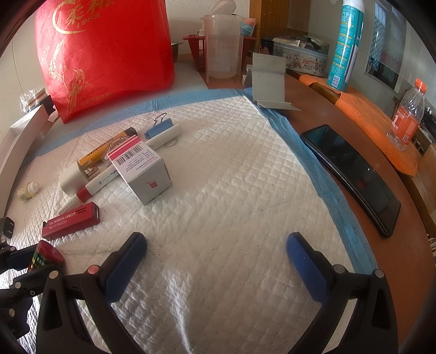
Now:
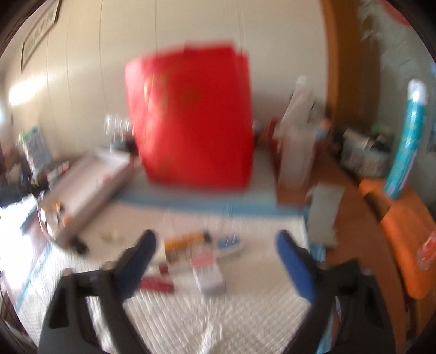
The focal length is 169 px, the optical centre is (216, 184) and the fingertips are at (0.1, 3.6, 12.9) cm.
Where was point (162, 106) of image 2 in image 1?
[69, 20]
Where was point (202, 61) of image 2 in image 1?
out of view
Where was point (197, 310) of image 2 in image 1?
[139, 229]
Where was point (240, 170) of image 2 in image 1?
[161, 70]
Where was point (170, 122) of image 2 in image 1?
[77, 34]
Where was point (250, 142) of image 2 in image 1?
[169, 44]
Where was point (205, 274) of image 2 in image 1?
[131, 159]
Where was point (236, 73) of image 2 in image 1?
out of view
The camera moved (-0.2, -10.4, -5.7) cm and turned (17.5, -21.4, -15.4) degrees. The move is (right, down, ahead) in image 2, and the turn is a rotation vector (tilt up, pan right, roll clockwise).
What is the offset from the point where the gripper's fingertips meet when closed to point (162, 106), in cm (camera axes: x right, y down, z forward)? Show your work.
Same point in image 1: (69, 20)
Lens distortion: too large to triangulate
Estimated depth ≈ 26.2 cm
Right of the camera ≈ -9.6 cm
Down from the camera ≈ -13.6 cm
From the fingertips = (right, down, depth) − fingertips = (-9.6, -13.6, 26.2) − (0.1, 3.6, 12.9) = (-9.7, -17.2, 13.3) cm
If I closed now, would that point be between the fingertips? no
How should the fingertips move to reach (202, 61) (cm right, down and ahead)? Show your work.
Same point in image 1: out of view, so can't triangulate
Estimated depth ≈ 21.1 cm
Right of the camera ≈ -2.2 cm
Down from the camera ≈ -19.3 cm
From the fingertips = (right, down, depth) − fingertips = (-2.2, -19.3, 21.1) − (0.1, 3.6, 12.9) = (-2.3, -22.9, 8.2) cm
If I closed now, would that point be between the fingertips? no
